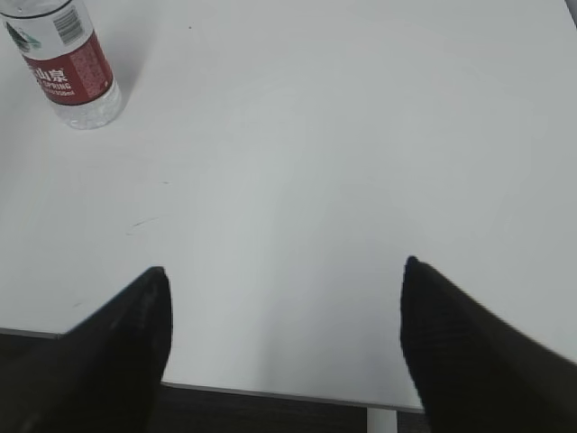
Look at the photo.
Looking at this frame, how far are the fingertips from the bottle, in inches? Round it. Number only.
13
